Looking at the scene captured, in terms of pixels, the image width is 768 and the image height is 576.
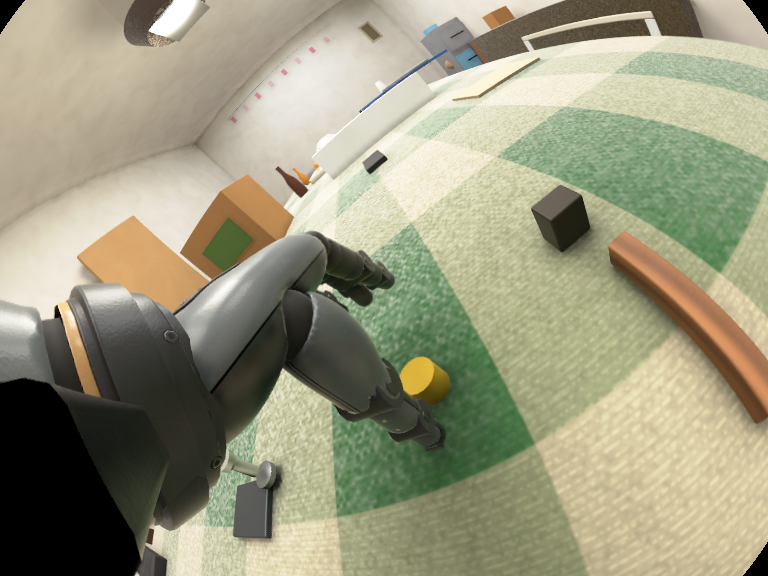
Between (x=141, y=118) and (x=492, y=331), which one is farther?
(x=141, y=118)

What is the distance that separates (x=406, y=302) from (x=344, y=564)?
0.780 feet

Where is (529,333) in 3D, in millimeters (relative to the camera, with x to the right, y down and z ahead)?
(94, 29, 161)

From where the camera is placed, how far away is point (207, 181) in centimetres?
396.8

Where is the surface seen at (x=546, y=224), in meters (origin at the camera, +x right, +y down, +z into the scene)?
(0.115, -0.045, 0.169)

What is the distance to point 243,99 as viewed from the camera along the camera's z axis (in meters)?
3.940

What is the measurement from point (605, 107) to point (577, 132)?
0.251 ft

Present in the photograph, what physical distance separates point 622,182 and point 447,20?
4288mm

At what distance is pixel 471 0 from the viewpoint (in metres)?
1.775

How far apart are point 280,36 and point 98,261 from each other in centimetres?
438.8

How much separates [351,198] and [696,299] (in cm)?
72.2

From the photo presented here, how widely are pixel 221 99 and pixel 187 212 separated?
237.5 cm

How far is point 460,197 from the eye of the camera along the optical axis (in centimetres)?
32.8

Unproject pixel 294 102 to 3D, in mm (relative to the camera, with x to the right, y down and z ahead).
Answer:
(-1667, -3455, 4184)

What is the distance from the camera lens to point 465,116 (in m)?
0.548

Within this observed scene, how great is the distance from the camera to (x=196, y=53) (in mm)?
1869

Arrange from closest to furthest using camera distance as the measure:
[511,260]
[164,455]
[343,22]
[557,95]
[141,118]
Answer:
[164,455] < [511,260] < [557,95] < [141,118] < [343,22]

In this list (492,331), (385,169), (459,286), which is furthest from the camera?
(385,169)

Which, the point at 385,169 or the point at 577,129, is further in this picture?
the point at 385,169

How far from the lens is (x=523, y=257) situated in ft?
0.664

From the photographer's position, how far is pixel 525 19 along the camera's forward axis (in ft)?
3.307

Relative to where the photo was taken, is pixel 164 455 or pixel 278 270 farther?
pixel 278 270

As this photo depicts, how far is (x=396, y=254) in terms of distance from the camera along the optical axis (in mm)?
346
